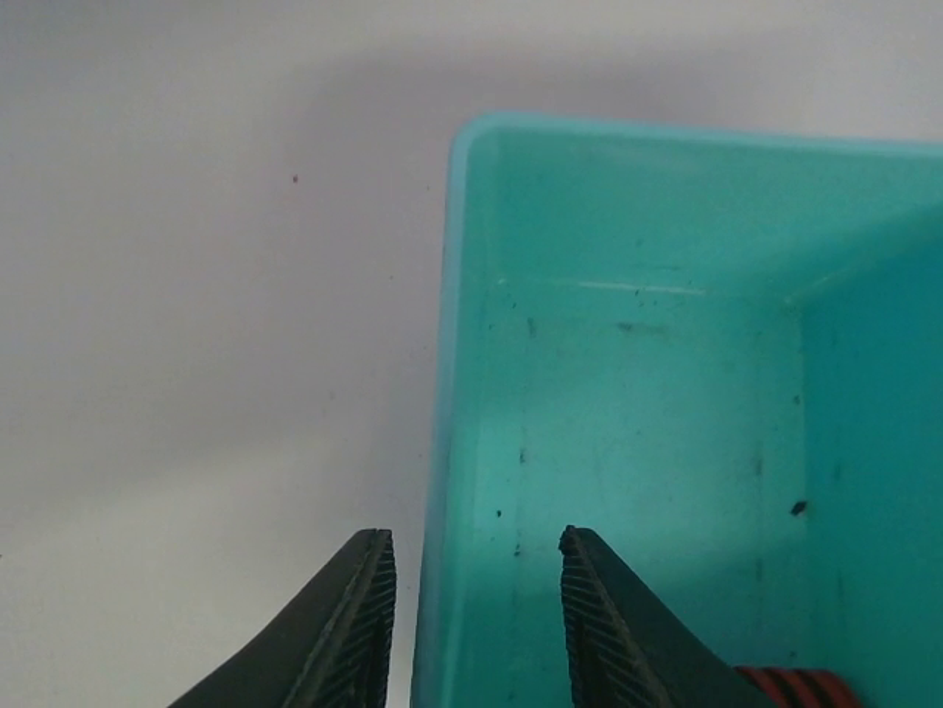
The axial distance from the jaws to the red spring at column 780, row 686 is 1.8 cm.
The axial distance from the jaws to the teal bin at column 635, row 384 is 7.2 cm.
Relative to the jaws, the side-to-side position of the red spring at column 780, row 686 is 7.3 cm to the right.
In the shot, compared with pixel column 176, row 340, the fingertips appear lower.
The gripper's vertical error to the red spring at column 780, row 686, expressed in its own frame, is 5.6 cm down.
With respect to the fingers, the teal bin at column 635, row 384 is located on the right.
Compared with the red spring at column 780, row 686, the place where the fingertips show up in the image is higher.
